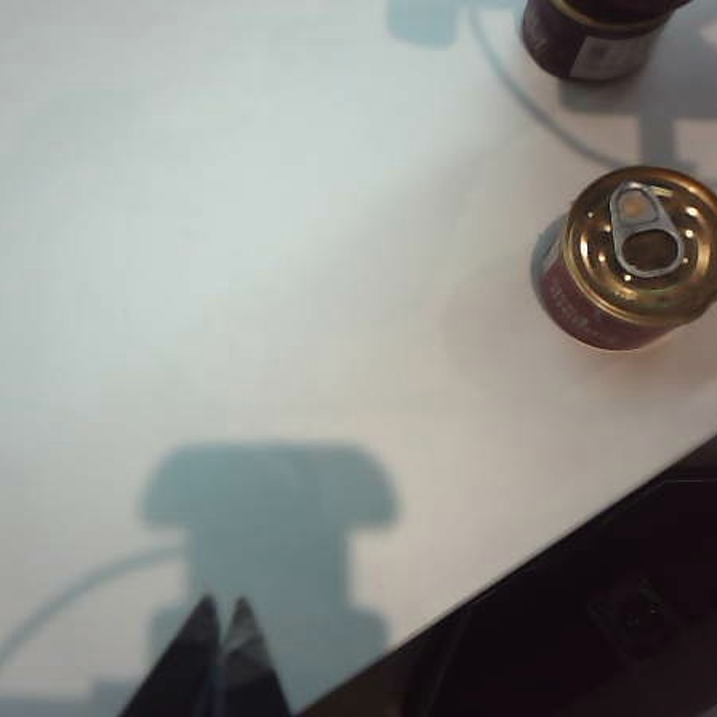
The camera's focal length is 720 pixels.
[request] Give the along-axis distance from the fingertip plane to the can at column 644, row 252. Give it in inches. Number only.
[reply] 5.9
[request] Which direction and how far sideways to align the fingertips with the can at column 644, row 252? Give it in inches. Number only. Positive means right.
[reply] 4.6
